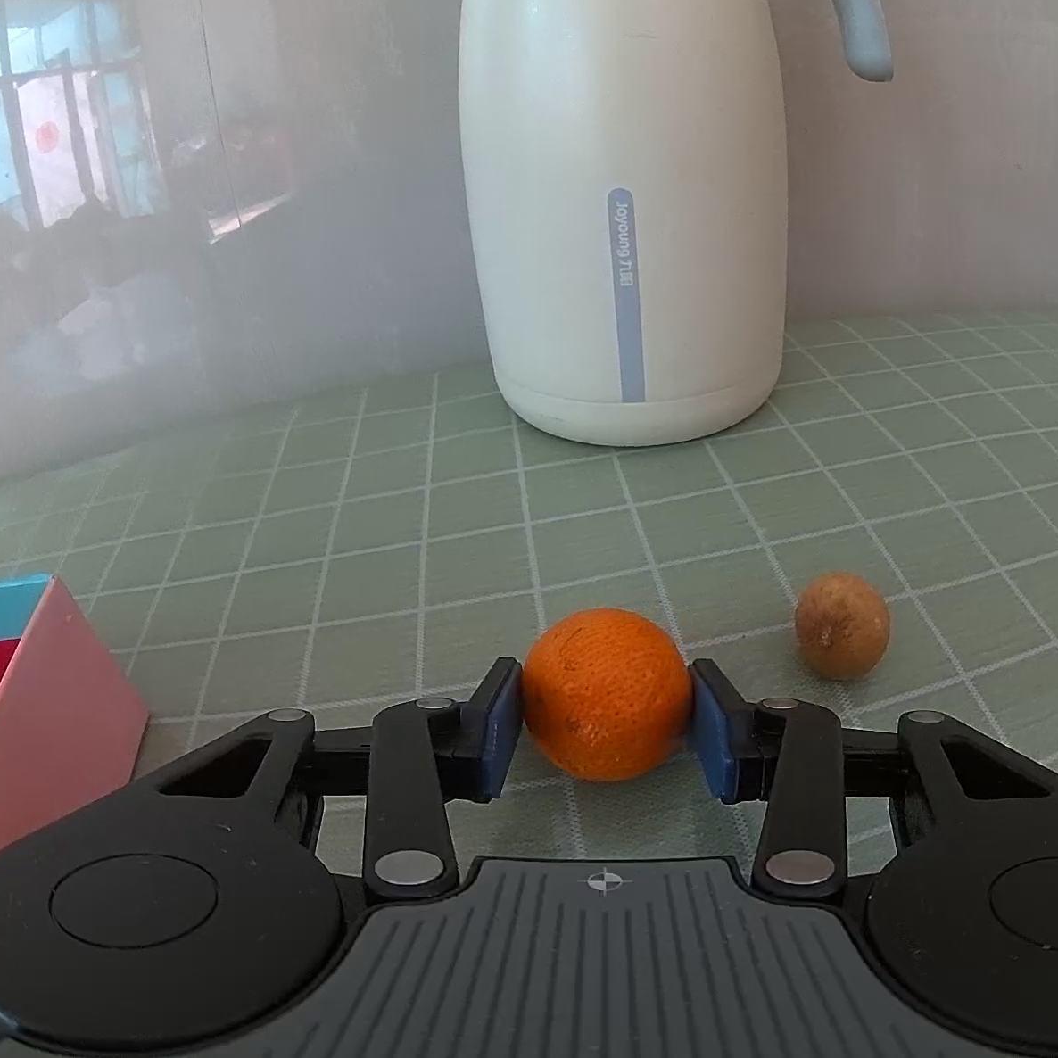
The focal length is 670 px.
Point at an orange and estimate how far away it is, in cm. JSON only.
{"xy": [603, 681], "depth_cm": 12.2}
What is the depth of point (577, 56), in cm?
17.4
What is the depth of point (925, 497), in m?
0.217
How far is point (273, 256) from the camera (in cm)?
29.5
